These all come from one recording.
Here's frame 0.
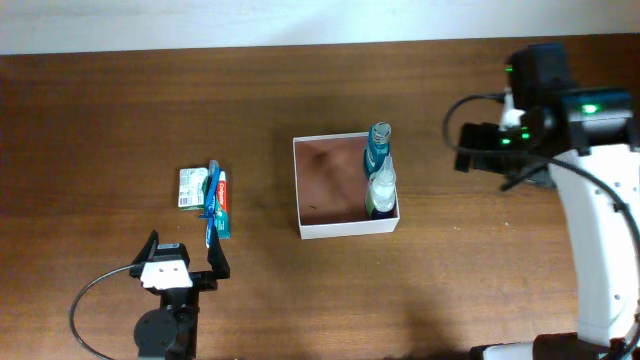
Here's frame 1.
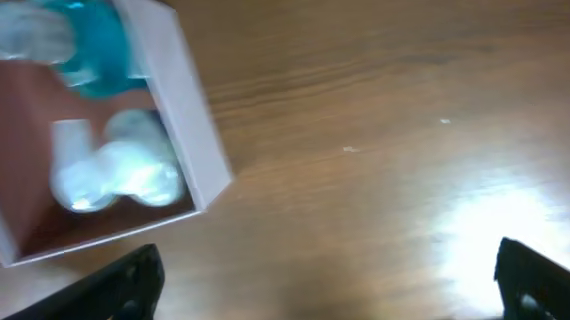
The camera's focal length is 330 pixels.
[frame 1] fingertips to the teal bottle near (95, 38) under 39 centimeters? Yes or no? yes
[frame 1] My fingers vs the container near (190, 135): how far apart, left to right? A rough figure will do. 12 centimeters to the left.
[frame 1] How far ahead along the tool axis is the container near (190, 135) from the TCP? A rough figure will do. 20 centimeters from the fingertips.
